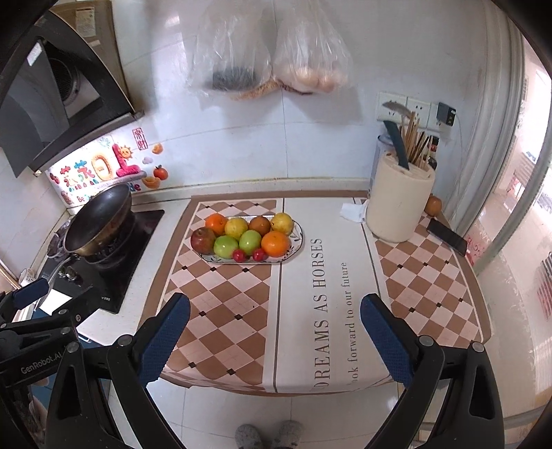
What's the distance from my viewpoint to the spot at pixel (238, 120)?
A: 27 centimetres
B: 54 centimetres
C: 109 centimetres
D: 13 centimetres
B
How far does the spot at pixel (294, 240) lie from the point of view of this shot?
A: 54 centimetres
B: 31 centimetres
A
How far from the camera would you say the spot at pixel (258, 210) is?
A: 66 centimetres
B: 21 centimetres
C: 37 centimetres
A
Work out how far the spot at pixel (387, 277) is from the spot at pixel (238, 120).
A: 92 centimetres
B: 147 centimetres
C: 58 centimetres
C
